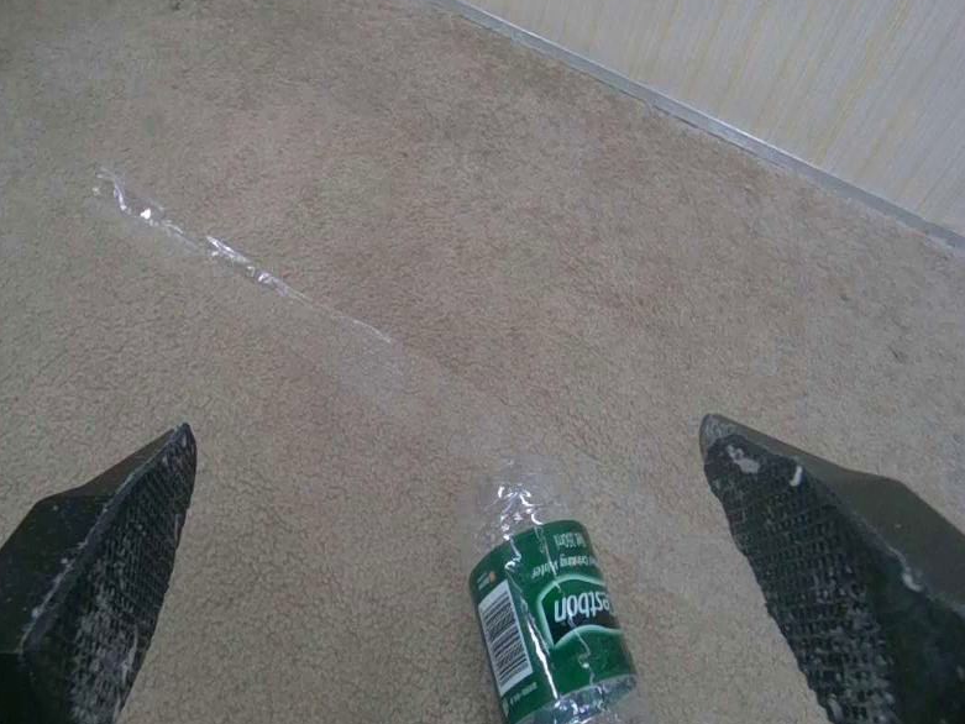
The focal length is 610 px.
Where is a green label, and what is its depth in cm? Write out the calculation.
Location: (541, 599)
Opposite edges: (484, 640), (608, 598)
Size in the image = √((608 − 484)² + (640 − 598)²) = 131 px
Physical size ≈ 5.3 cm
Depth = focal length × physical size ÷ size in the image = 610 × 5.3 ÷ 131 = 24.7 cm
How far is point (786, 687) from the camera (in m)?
0.29
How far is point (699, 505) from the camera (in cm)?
34.3
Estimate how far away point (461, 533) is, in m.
0.31
